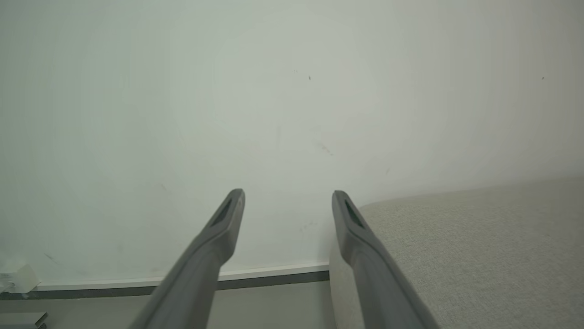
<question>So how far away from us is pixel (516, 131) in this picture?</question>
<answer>Roughly 51.8 centimetres</answer>
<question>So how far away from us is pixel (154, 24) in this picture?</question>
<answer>Roughly 44.8 centimetres</answer>
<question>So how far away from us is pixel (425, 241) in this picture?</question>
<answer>Roughly 32.1 centimetres</answer>
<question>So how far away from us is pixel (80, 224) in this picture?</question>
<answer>Roughly 63.2 centimetres</answer>
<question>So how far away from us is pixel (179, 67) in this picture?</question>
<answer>Roughly 48.0 centimetres</answer>
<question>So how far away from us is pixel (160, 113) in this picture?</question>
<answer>Roughly 51.6 centimetres</answer>
